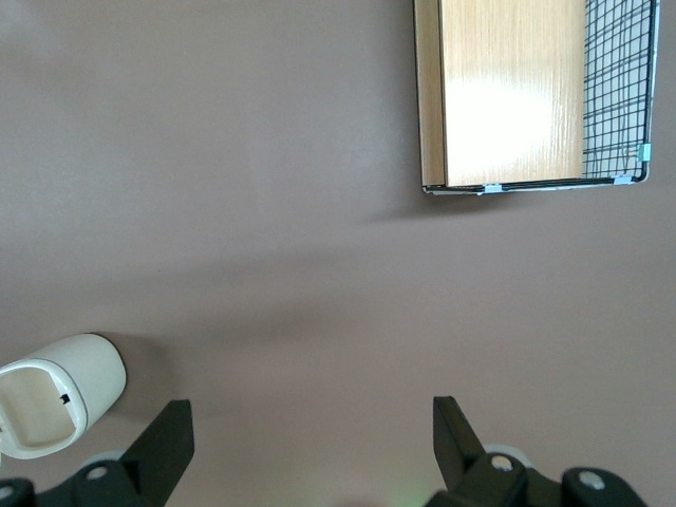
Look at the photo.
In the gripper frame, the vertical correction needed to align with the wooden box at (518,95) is 7.5 inches up.
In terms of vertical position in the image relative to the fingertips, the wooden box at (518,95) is further up.
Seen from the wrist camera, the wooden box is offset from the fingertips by 7.9 inches to the right.
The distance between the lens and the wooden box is 17.6 inches.
